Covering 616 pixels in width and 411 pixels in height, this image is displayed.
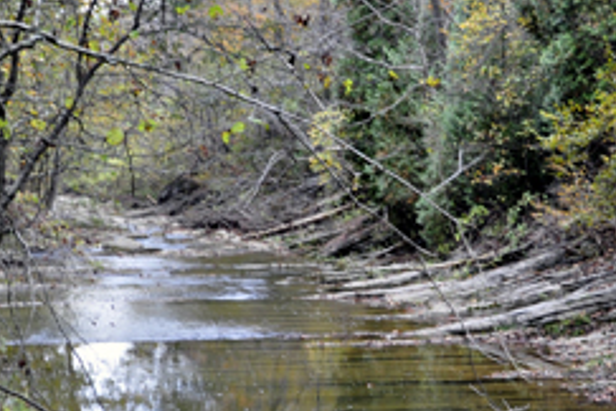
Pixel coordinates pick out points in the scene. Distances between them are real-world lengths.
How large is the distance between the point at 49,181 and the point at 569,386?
22.5 ft

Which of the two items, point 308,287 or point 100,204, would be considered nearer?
point 308,287

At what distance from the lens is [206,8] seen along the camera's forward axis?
475 centimetres

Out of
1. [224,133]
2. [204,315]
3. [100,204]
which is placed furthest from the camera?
[100,204]

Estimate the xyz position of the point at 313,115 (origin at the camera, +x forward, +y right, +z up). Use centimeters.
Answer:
(395, 4, 41)

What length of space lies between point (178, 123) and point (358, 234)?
20.6m

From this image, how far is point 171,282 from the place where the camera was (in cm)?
2297

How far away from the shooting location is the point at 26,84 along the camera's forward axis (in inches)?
315

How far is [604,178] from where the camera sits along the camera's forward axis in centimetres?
1345

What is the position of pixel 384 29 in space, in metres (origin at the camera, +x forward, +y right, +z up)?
(26.03, 2.35, 5.30)

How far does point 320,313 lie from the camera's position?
18.0 metres

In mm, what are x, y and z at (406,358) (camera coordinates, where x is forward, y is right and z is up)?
(13533, 1586, -2441)

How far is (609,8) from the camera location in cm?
1549

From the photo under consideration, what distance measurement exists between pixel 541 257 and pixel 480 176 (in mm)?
3036

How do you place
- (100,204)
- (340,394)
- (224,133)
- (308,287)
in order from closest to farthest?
(224,133)
(340,394)
(308,287)
(100,204)

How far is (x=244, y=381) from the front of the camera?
12727mm

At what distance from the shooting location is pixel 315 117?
382cm

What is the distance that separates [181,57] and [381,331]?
11.9 m

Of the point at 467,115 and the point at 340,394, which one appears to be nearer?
the point at 340,394

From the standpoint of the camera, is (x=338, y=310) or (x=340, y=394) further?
(x=338, y=310)

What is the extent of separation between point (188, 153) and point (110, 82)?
974 millimetres

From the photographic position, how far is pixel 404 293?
1885 cm

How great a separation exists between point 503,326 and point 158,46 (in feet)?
35.7
